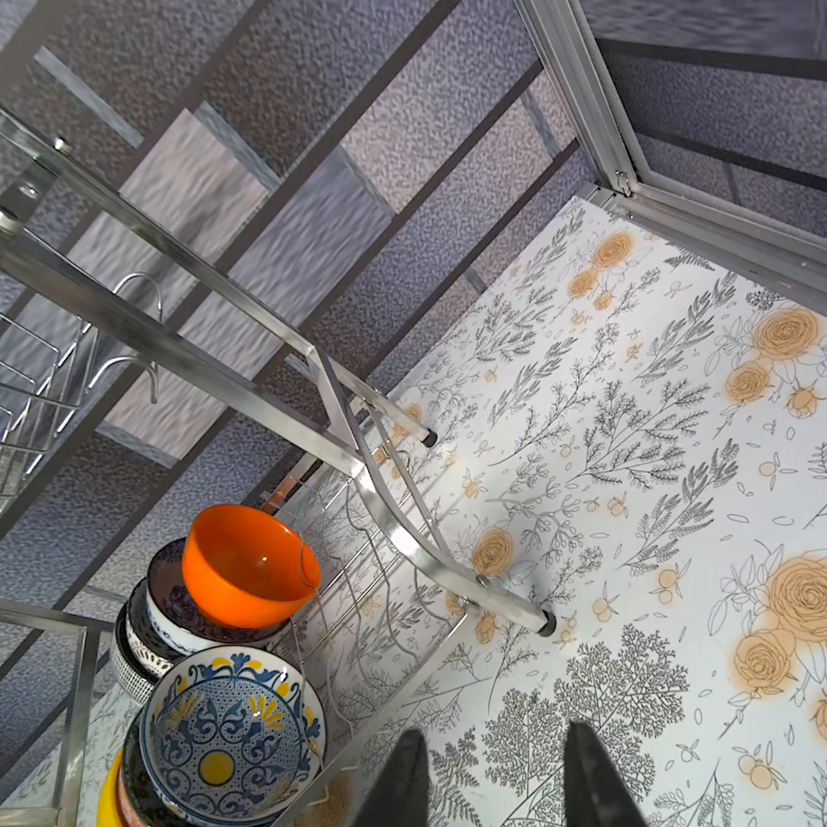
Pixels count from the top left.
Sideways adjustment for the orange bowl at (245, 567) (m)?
left: 0.218
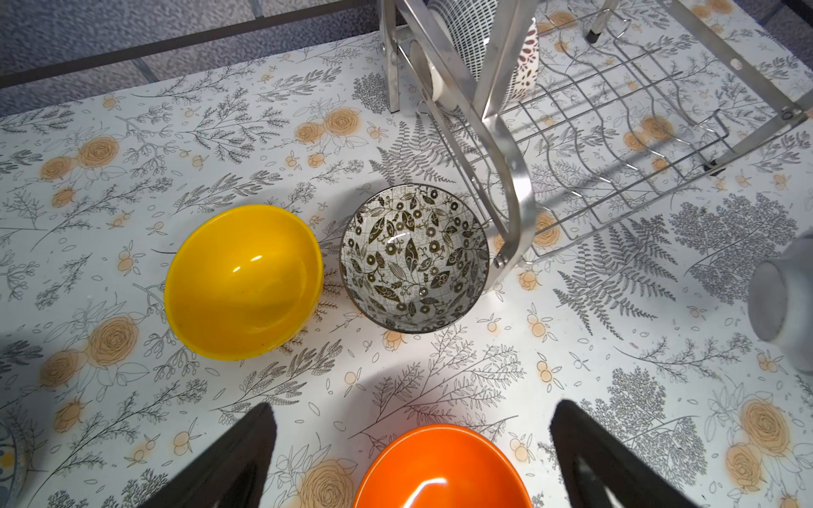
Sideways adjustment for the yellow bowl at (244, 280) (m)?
left: 0.147
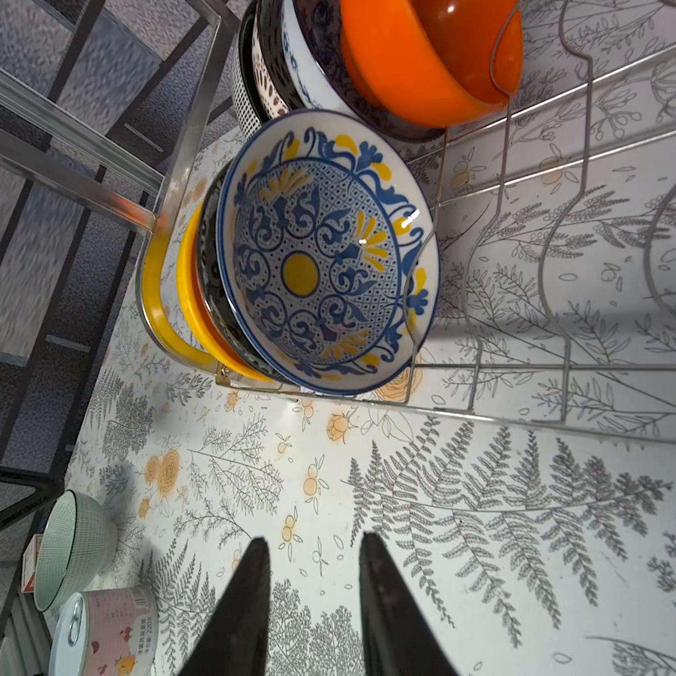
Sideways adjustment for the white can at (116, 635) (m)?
left: 0.167
